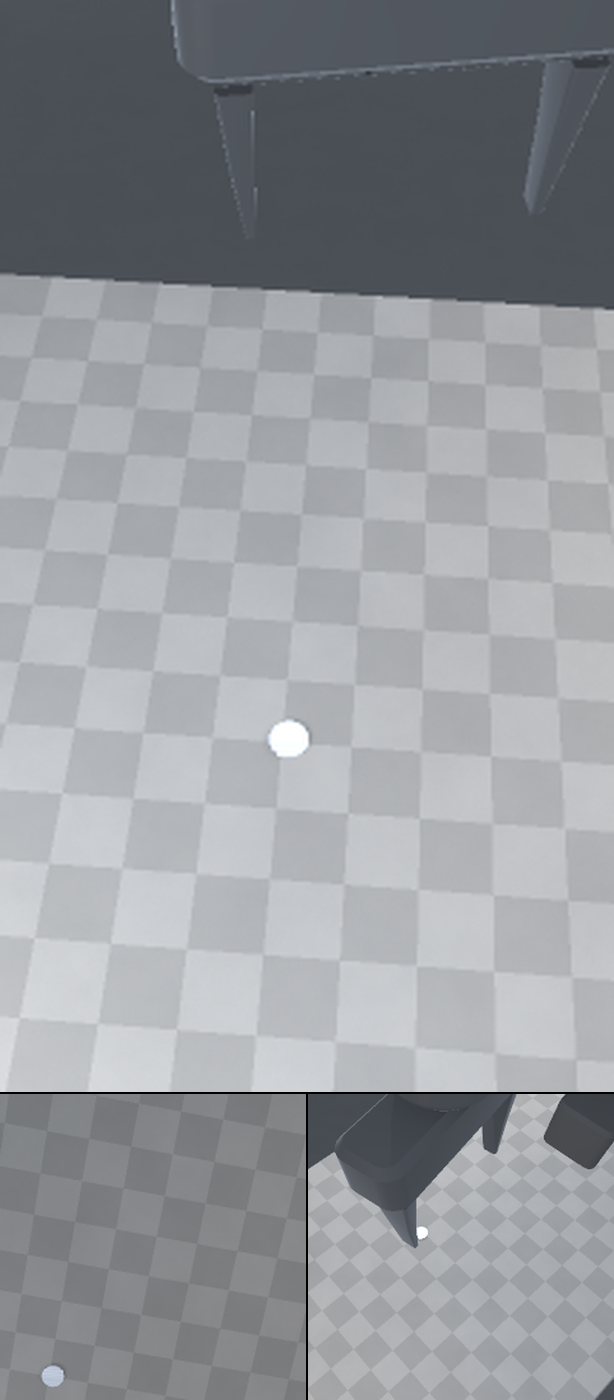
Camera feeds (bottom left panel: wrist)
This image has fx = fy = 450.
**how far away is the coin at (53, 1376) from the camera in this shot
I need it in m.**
Its depth is about 0.40m.

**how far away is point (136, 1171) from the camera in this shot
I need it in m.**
Its depth is about 0.37m.

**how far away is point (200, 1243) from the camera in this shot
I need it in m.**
Its depth is about 0.39m.

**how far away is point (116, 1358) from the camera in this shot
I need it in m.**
Its depth is about 0.40m.

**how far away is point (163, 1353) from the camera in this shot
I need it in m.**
Its depth is about 0.40m.

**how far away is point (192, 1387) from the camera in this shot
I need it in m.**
Its depth is about 0.41m.

